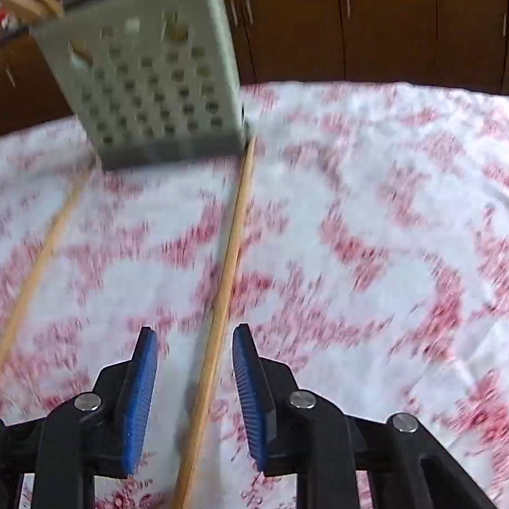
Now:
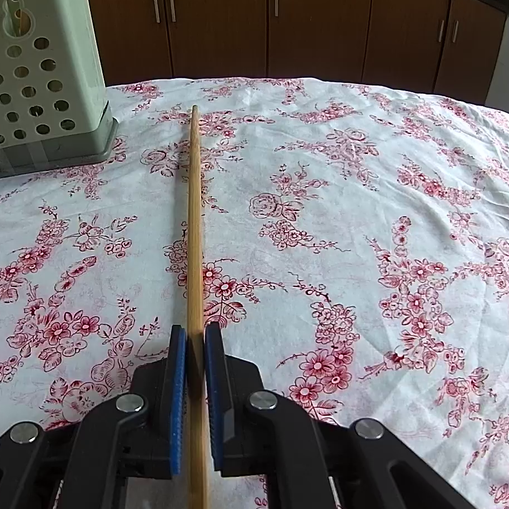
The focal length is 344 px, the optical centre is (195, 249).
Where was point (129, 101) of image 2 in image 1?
[253, 103]
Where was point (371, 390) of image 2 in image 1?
[475, 330]
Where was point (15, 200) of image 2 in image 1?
[168, 186]
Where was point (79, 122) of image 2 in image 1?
[226, 121]
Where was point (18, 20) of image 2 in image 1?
[174, 30]
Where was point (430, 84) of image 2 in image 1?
[499, 80]
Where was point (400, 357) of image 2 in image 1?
[493, 307]
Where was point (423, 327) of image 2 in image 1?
[508, 286]
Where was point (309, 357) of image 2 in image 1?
[431, 304]
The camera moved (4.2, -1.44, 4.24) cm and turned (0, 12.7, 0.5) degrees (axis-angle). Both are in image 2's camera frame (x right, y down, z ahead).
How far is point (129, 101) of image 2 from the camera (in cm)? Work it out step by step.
Same point in image 1: (253, 103)
Lens distortion: too large to triangulate
Depth by eye ≈ 27.3 cm
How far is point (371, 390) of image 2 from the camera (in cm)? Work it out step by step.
Same point in image 1: (475, 330)
Lens distortion: too large to triangulate
Depth by eye ≈ 11.1 cm
